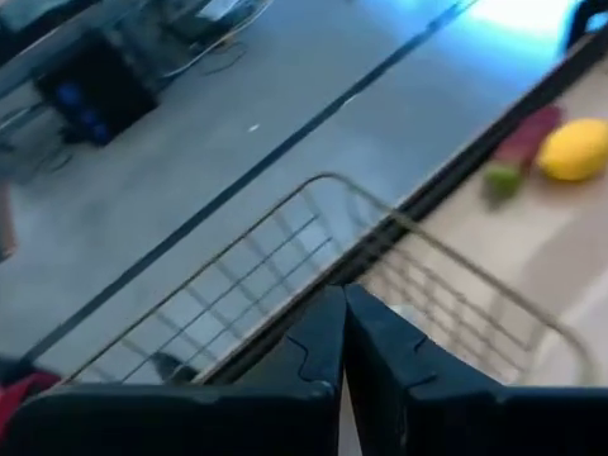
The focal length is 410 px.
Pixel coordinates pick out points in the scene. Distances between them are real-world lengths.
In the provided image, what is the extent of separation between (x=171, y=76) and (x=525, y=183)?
2.765 metres

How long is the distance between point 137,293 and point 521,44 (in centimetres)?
202.8

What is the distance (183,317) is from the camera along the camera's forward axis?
4.846ft

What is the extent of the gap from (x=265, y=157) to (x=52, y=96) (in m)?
1.273

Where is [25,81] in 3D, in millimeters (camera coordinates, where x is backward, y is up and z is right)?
(-2290, 816, -1552)

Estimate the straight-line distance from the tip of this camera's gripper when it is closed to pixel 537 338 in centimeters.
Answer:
26.6

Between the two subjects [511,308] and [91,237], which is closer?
[511,308]

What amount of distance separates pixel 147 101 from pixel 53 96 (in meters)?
0.496

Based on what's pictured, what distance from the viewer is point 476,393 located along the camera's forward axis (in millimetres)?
43

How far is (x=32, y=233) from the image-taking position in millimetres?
2220

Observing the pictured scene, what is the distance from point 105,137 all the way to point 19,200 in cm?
64.7

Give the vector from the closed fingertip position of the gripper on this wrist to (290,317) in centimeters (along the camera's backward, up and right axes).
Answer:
(-26.7, -6.2, -2.3)

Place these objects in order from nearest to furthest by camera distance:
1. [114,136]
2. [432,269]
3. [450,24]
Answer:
[432,269] < [450,24] < [114,136]

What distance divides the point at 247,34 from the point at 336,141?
1396 millimetres

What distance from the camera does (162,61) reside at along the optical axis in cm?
275.8

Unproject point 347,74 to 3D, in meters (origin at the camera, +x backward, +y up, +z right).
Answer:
(-2.123, 0.795, 0.226)

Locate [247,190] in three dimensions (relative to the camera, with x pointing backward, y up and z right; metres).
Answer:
(-1.876, 0.169, -0.256)

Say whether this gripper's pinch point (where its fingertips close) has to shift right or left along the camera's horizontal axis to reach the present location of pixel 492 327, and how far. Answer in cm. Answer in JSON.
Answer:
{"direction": "right", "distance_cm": 14.0}

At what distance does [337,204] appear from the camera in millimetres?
1497

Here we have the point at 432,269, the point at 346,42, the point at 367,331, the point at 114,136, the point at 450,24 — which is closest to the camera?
the point at 367,331

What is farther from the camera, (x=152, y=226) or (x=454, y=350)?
(x=152, y=226)

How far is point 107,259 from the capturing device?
1.890 metres

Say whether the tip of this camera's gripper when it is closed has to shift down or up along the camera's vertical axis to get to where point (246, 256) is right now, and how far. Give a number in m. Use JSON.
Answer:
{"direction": "down", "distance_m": 0.090}

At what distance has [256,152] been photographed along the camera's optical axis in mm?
1983

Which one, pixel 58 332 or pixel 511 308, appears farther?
pixel 58 332

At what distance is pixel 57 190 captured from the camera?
2406 millimetres

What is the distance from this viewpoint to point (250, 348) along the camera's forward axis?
37.0 cm
